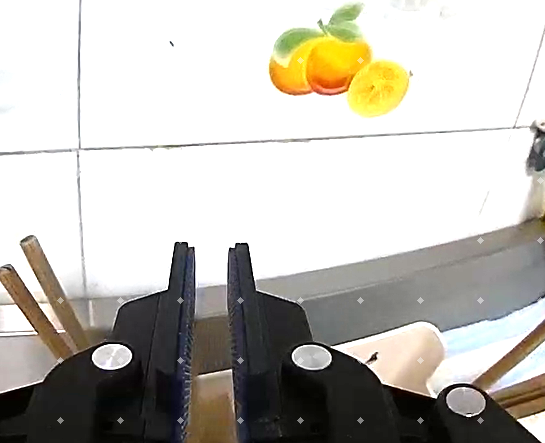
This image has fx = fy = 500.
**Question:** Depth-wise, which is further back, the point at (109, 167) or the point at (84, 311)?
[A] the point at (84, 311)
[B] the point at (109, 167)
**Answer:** [A] the point at (84, 311)

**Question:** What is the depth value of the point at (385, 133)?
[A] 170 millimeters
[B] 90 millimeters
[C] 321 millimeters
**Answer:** [C] 321 millimeters

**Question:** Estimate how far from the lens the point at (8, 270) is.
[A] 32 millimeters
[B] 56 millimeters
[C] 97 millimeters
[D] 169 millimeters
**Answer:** [D] 169 millimeters

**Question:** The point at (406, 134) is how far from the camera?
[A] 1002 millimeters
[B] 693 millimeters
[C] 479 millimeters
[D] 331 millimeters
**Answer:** [D] 331 millimeters

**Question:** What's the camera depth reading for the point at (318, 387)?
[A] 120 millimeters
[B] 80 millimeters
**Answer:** [B] 80 millimeters

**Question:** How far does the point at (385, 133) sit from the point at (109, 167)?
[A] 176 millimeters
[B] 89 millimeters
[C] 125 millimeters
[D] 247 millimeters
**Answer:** [A] 176 millimeters

